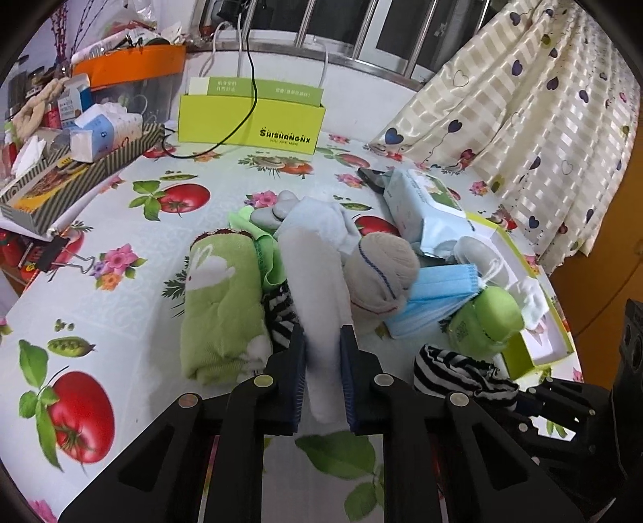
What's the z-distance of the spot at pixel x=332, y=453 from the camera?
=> about 4.7 in
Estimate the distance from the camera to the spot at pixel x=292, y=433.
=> about 2.5 in
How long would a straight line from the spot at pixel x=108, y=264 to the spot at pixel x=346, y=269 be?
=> about 8.3 in
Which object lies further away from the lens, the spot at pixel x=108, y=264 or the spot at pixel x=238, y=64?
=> the spot at pixel x=238, y=64
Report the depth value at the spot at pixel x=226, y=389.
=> about 5.2 in
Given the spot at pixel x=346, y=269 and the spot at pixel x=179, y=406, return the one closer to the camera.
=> the spot at pixel x=179, y=406
